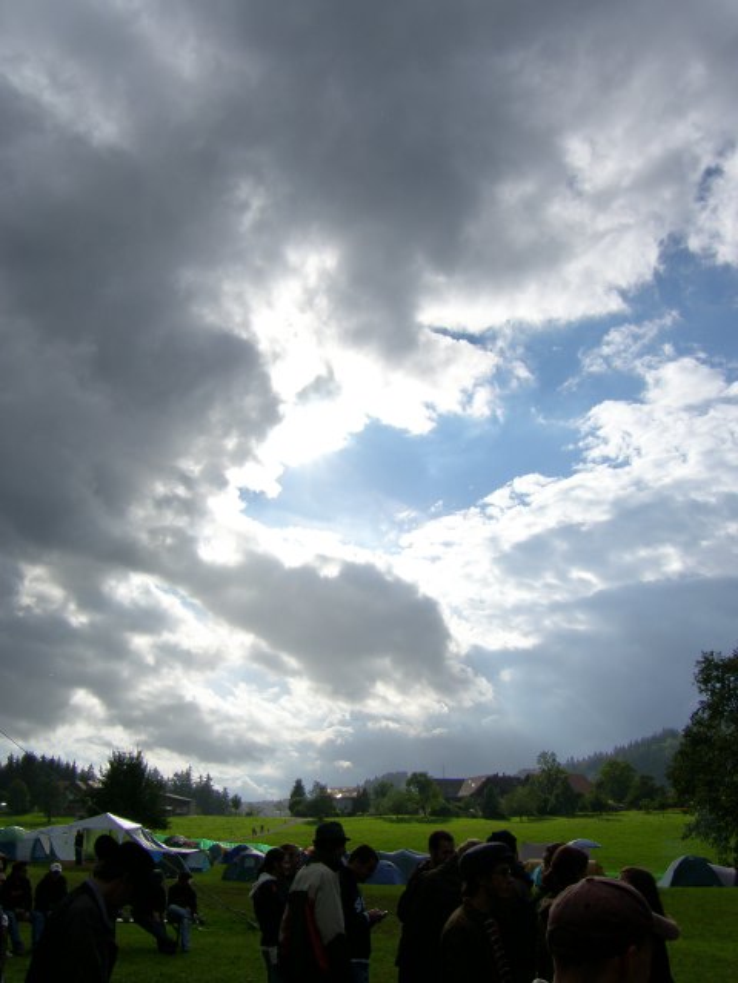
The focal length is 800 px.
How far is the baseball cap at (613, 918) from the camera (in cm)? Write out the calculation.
Edges: (550, 950), (670, 919)
Physical span ~ 23.5 cm
Apparent span = sqrt((670 - 550)**2 + (950 - 919)**2) = 124 px
Distance = focal length * physical span / apparent span = 800 * 23.5 / 124 = 151.6 cm
